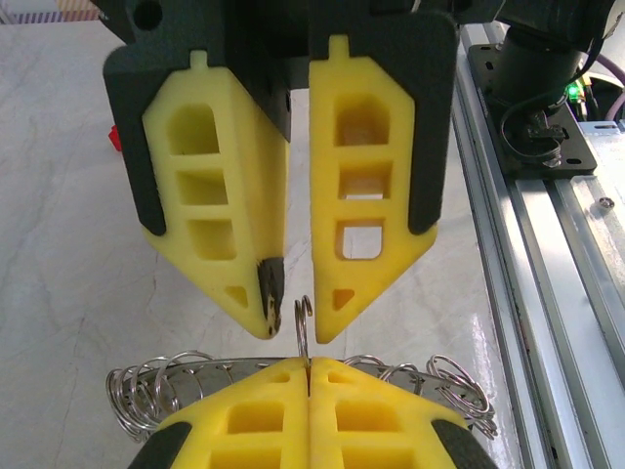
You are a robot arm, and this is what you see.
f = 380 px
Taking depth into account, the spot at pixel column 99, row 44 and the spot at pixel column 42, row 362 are 46 cm apart.
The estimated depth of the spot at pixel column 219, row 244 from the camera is 9 cm.
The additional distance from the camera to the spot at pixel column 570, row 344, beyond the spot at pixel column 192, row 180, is 15 cm.
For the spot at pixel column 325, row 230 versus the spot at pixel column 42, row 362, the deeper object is the spot at pixel column 42, row 362.
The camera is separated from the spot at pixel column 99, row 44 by 53 cm.
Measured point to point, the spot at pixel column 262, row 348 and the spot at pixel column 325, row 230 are 18 cm apart.
